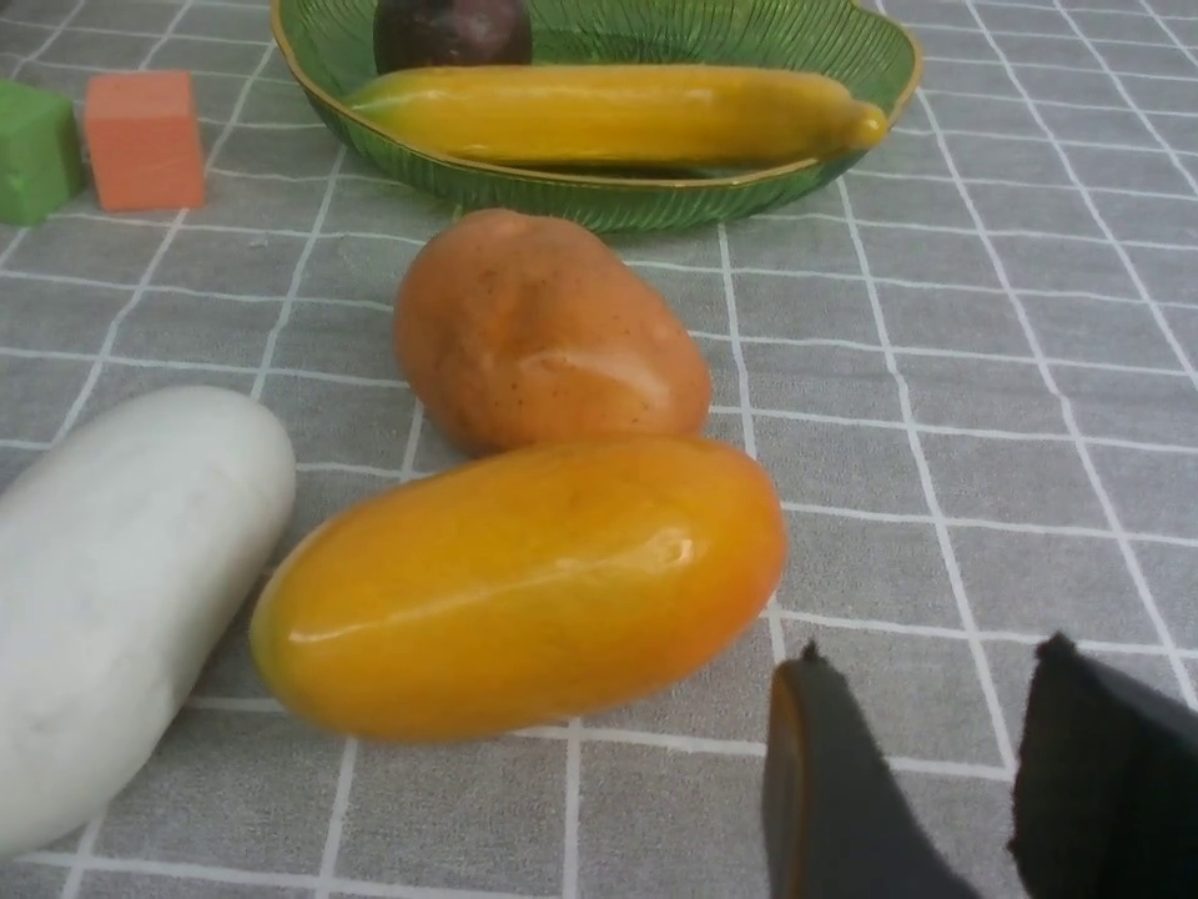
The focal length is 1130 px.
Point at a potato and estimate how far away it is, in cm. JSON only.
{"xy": [544, 331], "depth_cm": 27.4}
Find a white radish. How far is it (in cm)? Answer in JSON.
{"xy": [71, 623], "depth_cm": 21.2}
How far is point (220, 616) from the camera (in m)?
0.24
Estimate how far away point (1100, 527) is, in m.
0.31
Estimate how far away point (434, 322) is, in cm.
29.5
